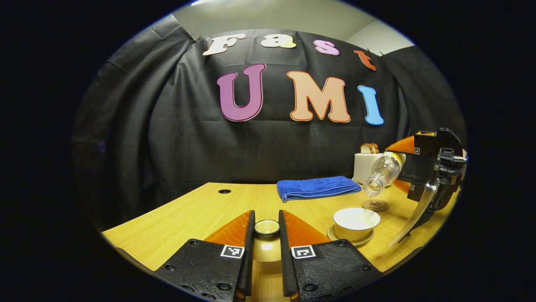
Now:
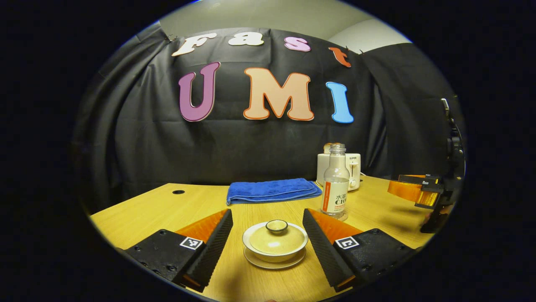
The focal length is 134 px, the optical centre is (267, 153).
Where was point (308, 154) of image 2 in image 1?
[346, 154]
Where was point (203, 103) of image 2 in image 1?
[249, 103]
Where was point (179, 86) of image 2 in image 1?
[218, 85]
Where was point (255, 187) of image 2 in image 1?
[302, 184]
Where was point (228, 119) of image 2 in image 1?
[274, 120]
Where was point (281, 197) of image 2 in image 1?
[330, 192]
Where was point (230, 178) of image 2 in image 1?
[275, 177]
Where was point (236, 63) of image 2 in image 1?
[275, 65]
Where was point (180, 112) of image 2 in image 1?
[222, 112]
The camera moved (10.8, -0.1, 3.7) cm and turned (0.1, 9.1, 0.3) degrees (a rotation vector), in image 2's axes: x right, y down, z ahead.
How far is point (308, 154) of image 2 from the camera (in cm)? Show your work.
Same point in image 1: (346, 154)
Lens distortion: too large to triangulate
Depth ≈ 61.9 cm
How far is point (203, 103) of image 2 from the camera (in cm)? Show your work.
Same point in image 1: (249, 103)
Lens distortion: too large to triangulate
Depth ≈ 48.5 cm
